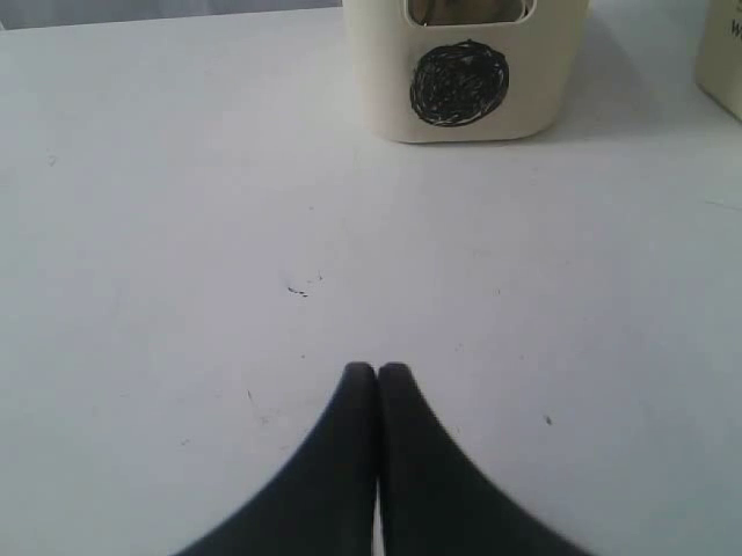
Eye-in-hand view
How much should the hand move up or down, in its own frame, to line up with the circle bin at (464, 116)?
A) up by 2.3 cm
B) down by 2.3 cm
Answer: A
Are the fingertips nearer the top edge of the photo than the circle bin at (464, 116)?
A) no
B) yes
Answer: A
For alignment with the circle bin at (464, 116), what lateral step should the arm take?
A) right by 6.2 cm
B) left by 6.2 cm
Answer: A
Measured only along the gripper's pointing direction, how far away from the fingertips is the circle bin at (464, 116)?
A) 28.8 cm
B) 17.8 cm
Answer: A
